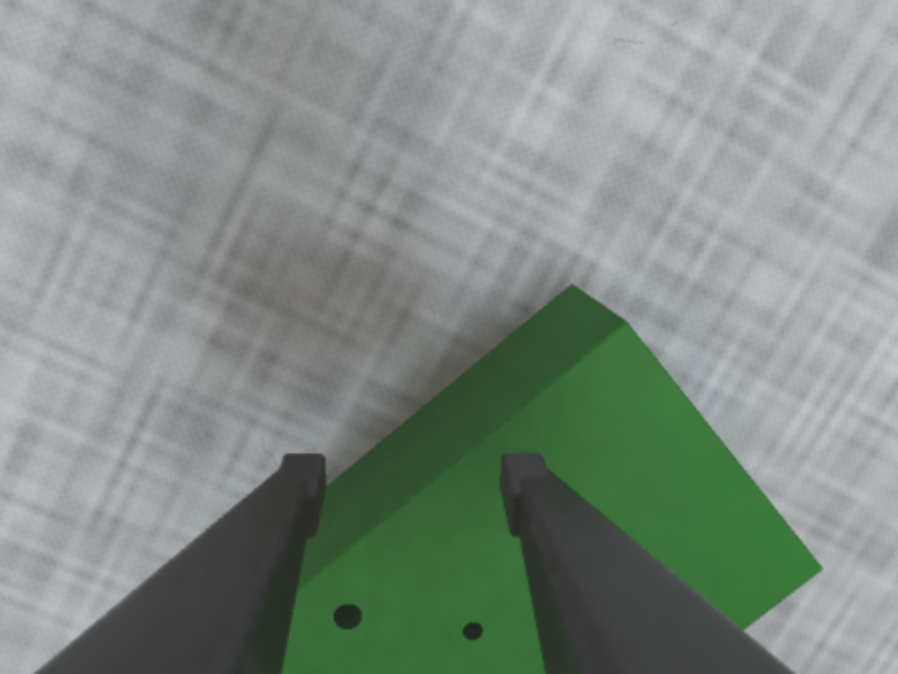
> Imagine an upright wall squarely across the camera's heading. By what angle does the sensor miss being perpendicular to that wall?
16 degrees.
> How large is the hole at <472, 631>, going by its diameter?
0.5 centimetres.
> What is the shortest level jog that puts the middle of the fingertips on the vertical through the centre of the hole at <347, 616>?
5.4 centimetres.
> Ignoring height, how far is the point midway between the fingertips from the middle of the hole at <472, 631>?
6.0 centimetres.
